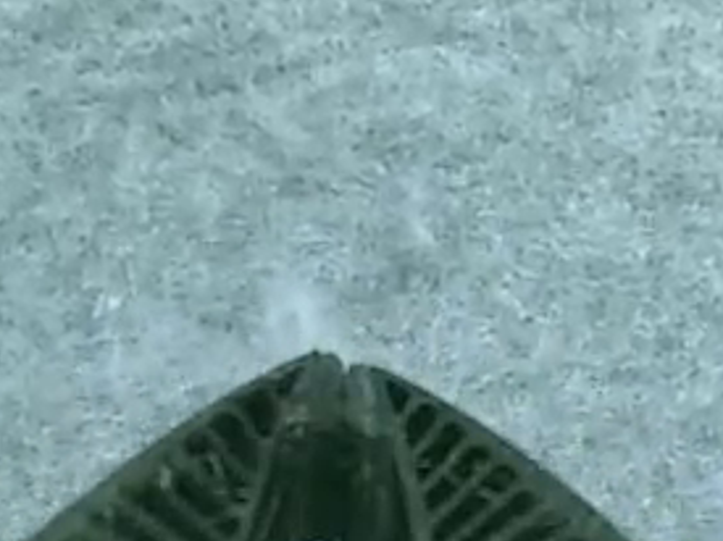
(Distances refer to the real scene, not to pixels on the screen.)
Q: What's the as-the-crow-flies distance from pixel (206, 334) to pixel (716, 101)? A rough figure will do.
A: 10 cm
Q: What's the as-the-crow-flies distance from pixel (684, 487) to pixel (98, 206)? A rough figure will do.
A: 11 cm
Q: What's the as-the-crow-flies distance from pixel (471, 27) to pixel (219, 347)? A rough figure will do.
A: 7 cm
Q: If I'm looking through this camera, how far away is pixel (219, 347)? A rough figure will do.
A: 21 cm
Q: What's the camera depth reading for pixel (471, 27)? A rough figure will do.
A: 21 cm
Q: What's the range from the camera to pixel (684, 442)? A rough figure will do.
A: 21 cm
Q: How far off is pixel (684, 487) from whoever took this picture? A rough figure will do.
A: 21 cm
Q: From the camera, how far is pixel (716, 101)? A rough figure will do.
A: 21 cm
